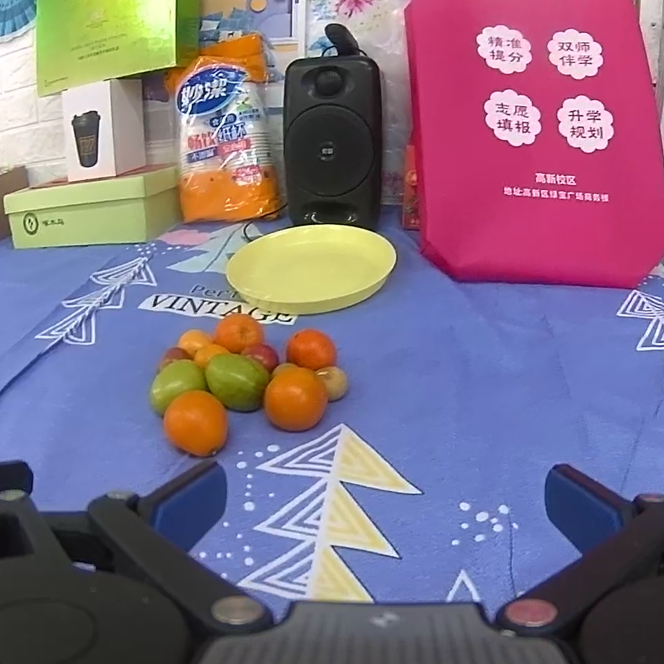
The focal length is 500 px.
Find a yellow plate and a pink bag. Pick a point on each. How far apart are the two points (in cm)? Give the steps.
Yellow plate: pixel (301, 270), depth ≈ 58.8 cm
Pink bag: pixel (536, 136), depth ≈ 54.8 cm
Difference across the image ≈ 32.5 cm
Depth difference = 58.8 − 54.8 = 4.0 cm
Distance = √(difference across the image² + depth difference²) = √(32.5² + 4.0²) = 32.7 cm
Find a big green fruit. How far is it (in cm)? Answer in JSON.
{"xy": [182, 376], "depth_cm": 36.0}
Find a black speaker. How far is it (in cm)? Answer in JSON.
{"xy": [331, 94], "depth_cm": 59.2}
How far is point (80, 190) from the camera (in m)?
0.623
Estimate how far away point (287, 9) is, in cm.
63.1
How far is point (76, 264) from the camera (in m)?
0.604
